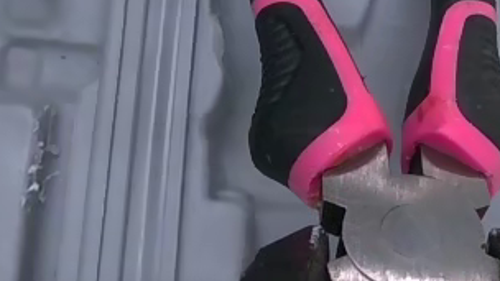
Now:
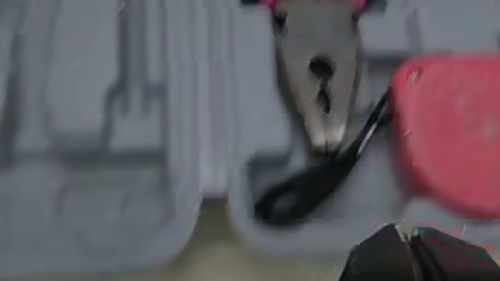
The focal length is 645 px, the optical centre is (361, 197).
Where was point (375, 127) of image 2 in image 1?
out of view
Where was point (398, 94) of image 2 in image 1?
out of view
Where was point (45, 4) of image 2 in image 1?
out of view
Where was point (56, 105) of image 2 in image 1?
out of view
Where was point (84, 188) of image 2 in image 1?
out of view
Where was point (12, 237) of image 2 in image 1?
out of view
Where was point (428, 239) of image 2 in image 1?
on the gripper
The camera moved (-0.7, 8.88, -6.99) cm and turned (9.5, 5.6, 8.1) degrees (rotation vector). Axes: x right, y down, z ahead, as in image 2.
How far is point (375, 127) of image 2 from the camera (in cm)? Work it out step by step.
In image 1: out of view, so can't triangulate
Depth by eye ≈ 20.6 cm
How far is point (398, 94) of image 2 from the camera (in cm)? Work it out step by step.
In image 1: out of view, so can't triangulate
Depth by eye ≈ 20.1 cm
